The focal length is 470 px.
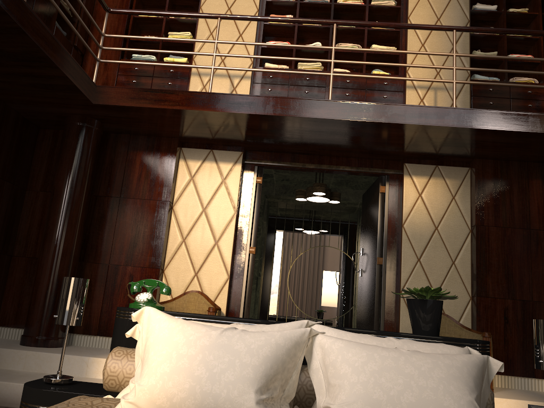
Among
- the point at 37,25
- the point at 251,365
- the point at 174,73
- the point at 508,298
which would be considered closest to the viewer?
the point at 251,365

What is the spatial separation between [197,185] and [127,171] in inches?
25.8

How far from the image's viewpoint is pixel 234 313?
4.22 metres

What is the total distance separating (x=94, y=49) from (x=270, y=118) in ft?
7.43

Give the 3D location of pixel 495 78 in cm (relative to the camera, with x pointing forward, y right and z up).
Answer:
(467, 222, 124)

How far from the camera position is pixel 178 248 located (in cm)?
425

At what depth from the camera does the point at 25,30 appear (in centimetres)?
283

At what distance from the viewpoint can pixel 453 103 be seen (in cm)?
370

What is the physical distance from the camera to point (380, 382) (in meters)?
1.15

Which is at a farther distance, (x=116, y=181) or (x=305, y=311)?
(x=305, y=311)

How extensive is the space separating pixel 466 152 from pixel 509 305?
1.34 m

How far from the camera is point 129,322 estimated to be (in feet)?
6.31

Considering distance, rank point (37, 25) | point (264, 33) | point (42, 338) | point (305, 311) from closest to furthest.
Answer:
point (37, 25) < point (42, 338) < point (264, 33) < point (305, 311)

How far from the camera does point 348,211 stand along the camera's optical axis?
20.4 feet

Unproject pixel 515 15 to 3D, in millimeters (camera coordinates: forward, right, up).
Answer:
(4833, 2499, 1932)

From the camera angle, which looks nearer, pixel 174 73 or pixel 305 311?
pixel 174 73

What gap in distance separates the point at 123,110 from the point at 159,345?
301 centimetres

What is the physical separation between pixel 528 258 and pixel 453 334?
0.94 metres

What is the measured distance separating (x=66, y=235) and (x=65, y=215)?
163 mm

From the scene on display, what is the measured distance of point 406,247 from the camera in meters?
4.16

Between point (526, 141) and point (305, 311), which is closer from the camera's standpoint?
point (526, 141)

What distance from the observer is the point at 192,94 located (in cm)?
378

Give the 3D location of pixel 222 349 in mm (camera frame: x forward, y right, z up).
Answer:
(1215, -128, -375)
